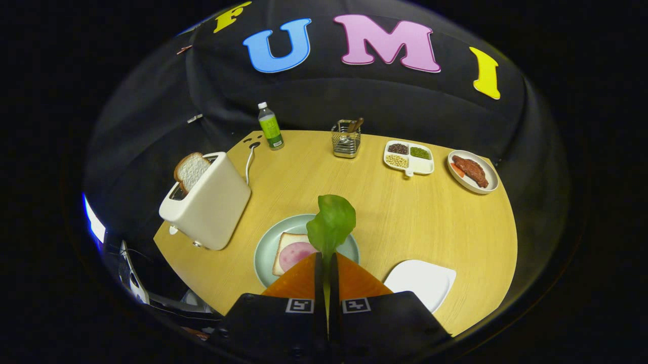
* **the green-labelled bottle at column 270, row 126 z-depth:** 53.4 cm
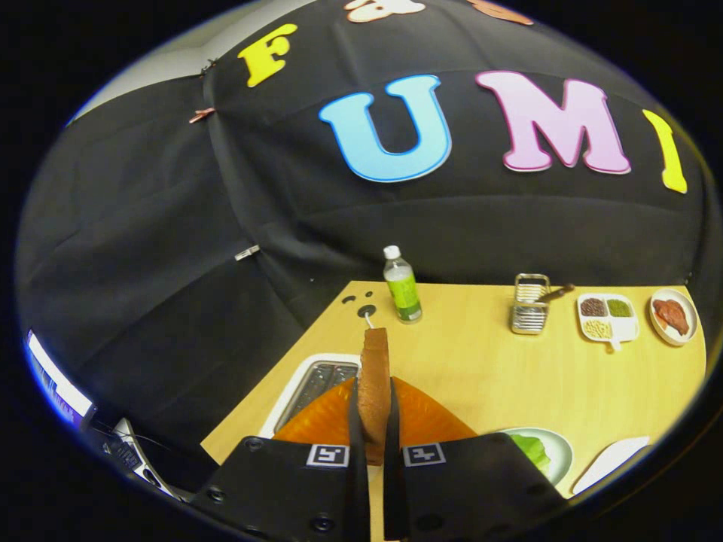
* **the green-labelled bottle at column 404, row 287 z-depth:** 53.6 cm
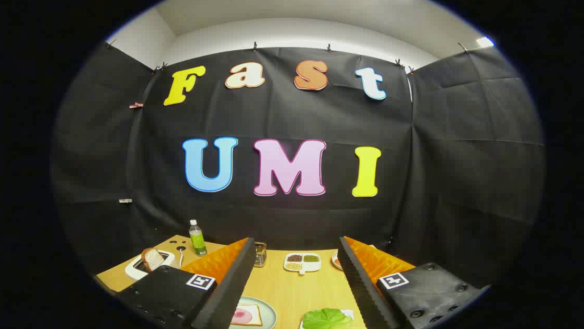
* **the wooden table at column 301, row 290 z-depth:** 44.2 cm
